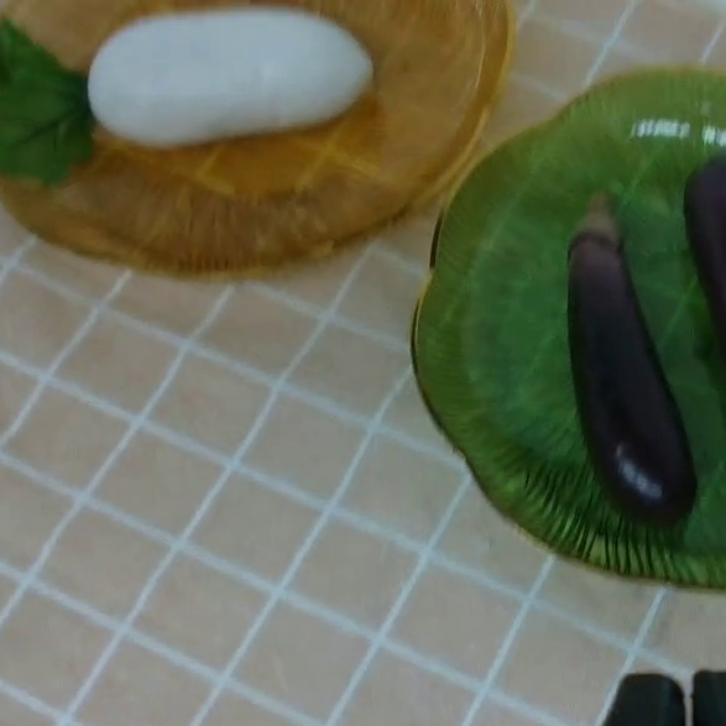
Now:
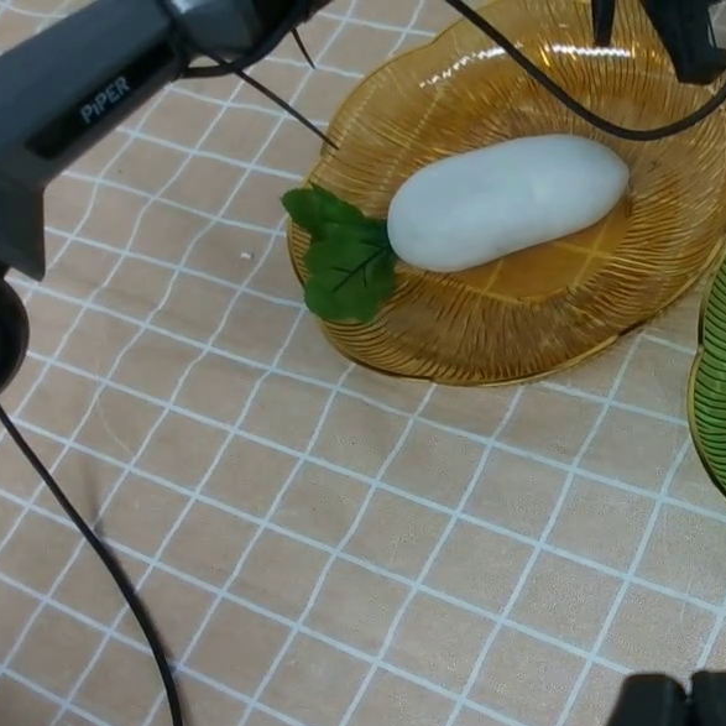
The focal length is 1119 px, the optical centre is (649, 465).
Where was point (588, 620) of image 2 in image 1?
[278, 551]
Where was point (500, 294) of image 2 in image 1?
[214, 183]
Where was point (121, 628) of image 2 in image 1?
out of view
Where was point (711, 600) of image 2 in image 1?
[417, 539]
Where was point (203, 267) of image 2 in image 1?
out of view
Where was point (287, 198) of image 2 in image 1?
out of view
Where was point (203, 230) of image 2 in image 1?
out of view
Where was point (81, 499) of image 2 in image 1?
out of view
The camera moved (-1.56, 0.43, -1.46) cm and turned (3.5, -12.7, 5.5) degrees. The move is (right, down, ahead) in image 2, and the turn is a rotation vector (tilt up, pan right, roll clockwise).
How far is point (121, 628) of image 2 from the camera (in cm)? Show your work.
Match in image 1: out of view, so can't triangulate
Depth ≈ 56.6 cm
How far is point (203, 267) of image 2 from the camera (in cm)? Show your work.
Match in image 1: out of view, so can't triangulate
Depth ≈ 65.8 cm
